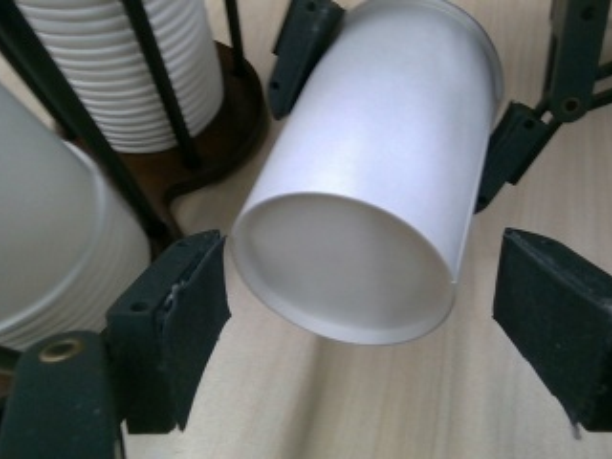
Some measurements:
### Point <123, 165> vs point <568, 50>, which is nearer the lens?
Point <568, 50>

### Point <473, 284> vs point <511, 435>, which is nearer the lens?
Point <511, 435>

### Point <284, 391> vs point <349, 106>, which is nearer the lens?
Point <349, 106>

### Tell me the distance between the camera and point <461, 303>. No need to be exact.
181 millimeters

